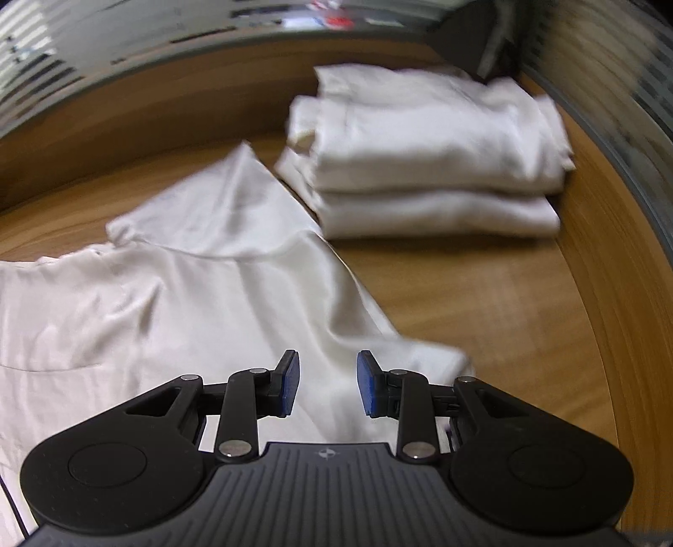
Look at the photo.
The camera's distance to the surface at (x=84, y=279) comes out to 237 mm.
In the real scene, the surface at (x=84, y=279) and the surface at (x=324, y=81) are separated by 316 mm, point to point.
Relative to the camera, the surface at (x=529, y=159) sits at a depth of 247 mm.
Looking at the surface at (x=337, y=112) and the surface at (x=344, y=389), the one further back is the surface at (x=337, y=112).
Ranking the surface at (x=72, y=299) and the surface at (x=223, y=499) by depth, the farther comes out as the surface at (x=72, y=299).
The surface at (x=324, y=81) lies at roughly 288 mm from the camera.
